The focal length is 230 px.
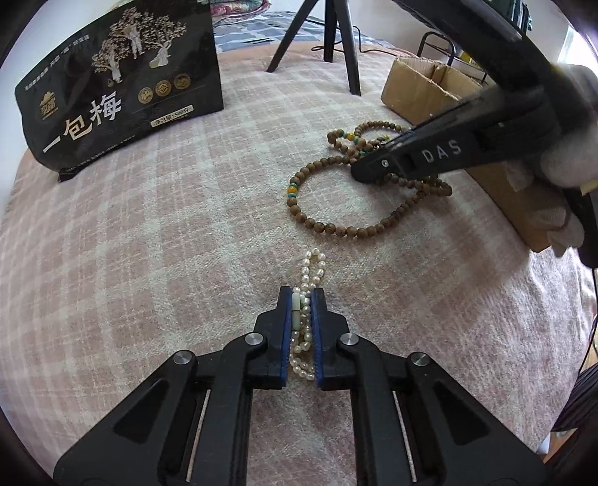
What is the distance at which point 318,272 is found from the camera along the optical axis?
5.03 inches

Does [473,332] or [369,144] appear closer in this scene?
[473,332]

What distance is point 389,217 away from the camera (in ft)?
0.48

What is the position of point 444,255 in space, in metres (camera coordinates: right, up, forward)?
(0.103, -0.014, 0.139)

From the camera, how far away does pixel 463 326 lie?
115 mm

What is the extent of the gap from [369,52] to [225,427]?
0.58 metres

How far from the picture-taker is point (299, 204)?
0.15m

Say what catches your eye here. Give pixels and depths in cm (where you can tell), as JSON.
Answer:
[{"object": "brown wooden bead string", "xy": [336, 228]}, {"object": "plaid blanket", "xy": [157, 232], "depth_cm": 13.5}, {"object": "pink checked blanket", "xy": [150, 262], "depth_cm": 12.4}, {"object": "black printed bag", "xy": [123, 86]}]

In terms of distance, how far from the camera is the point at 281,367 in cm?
7.0

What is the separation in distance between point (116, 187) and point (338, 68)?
13.38 inches

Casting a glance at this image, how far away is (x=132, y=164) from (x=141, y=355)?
16.5cm

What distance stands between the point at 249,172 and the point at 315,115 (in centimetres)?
10.0

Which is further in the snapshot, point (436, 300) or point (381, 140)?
point (381, 140)

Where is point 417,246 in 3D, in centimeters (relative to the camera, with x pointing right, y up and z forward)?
(7.9, -0.7, 14.1)

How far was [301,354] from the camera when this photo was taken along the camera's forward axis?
109 millimetres

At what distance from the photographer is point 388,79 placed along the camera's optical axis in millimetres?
201

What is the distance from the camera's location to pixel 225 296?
120 millimetres

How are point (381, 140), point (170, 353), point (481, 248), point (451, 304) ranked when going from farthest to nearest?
point (381, 140) → point (481, 248) → point (451, 304) → point (170, 353)
